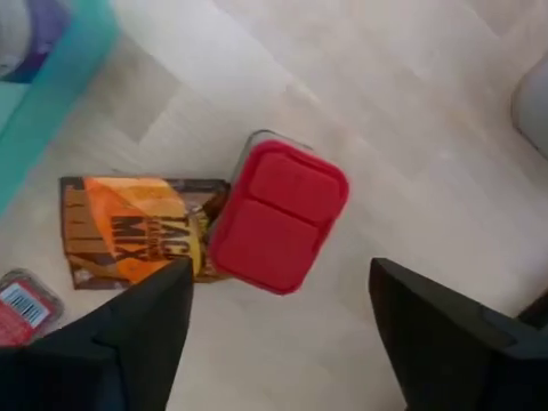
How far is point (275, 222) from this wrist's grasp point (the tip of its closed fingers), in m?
0.055

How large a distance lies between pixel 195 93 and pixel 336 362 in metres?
0.217

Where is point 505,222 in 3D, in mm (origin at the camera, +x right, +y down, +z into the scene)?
(155, 11, 258)

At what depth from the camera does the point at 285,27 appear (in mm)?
216

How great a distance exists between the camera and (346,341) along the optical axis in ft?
0.909

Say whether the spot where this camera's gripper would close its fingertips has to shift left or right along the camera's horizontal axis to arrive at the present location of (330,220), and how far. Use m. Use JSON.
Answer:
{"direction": "right", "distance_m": 0.022}

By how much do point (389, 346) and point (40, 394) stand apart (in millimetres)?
81

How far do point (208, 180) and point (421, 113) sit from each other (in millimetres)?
139

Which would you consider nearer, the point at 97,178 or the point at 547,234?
the point at 97,178

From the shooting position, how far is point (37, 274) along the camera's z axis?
0.811ft

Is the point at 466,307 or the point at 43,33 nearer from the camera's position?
the point at 466,307

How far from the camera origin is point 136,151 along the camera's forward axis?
22.9cm

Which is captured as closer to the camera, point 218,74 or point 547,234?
point 218,74

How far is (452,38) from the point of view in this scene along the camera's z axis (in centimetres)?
22.4

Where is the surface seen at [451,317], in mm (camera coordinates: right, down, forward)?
(33, 21, 71)

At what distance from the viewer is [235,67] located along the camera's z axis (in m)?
0.221

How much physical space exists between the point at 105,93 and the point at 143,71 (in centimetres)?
2.7

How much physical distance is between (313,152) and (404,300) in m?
0.158

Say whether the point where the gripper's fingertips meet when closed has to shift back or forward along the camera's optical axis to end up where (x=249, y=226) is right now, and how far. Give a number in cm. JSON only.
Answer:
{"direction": "forward", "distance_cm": 5.3}

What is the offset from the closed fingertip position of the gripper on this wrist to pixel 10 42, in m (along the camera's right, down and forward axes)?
(-0.103, -0.081, 0.023)

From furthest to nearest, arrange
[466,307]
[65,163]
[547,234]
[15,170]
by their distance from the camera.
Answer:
[547,234], [65,163], [15,170], [466,307]

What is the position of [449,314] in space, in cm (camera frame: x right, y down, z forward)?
(3.3, 2.1, 7.2)

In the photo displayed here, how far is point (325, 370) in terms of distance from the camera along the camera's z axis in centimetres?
28.3

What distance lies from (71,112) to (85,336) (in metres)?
0.204

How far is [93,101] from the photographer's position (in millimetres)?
220

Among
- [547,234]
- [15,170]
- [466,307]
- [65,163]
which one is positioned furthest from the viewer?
[547,234]

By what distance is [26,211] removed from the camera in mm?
235
